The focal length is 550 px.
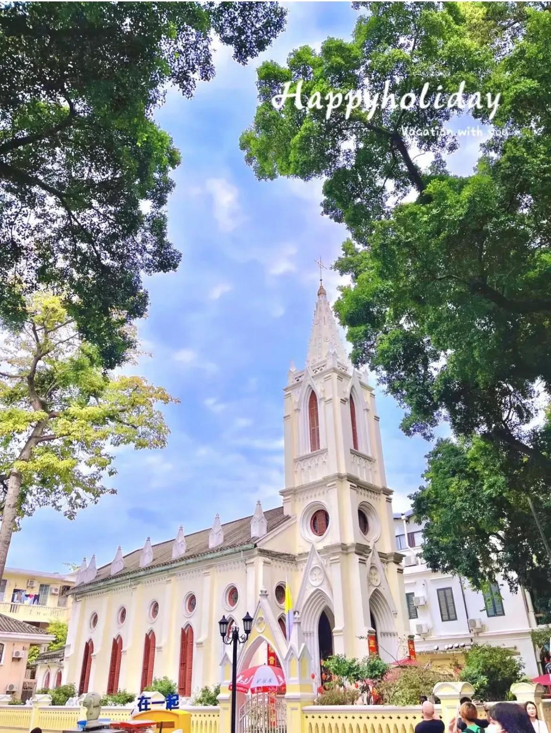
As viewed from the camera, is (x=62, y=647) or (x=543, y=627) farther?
(x=62, y=647)

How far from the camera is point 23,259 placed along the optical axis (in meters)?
12.5

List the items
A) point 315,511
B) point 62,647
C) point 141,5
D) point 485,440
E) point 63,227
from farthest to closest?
point 62,647, point 315,511, point 485,440, point 63,227, point 141,5

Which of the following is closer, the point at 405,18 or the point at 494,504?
the point at 405,18

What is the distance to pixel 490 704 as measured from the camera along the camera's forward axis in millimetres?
10148

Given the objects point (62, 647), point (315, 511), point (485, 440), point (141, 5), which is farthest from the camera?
point (62, 647)

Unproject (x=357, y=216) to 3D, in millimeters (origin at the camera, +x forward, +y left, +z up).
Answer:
(14914, -2228, 4054)

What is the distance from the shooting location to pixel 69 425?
19266mm

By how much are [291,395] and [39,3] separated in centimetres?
2187

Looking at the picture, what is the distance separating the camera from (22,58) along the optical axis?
9328 millimetres

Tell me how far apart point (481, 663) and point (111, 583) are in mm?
20239

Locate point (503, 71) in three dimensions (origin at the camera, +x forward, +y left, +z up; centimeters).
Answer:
(1201, -497, 644)

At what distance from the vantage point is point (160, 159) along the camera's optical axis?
1177 centimetres

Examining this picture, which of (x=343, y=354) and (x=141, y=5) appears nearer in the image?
(x=141, y=5)

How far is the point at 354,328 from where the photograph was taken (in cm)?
1855

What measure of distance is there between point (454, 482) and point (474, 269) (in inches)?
462

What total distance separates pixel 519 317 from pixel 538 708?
822 cm

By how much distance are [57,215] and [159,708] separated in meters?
11.7

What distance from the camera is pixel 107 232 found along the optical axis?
12570 millimetres

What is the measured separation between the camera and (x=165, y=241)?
13.4 meters

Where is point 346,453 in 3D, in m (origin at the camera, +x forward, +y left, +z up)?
(25.02, -3.22, -3.97)

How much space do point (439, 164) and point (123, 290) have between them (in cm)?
897

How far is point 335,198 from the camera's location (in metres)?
15.0
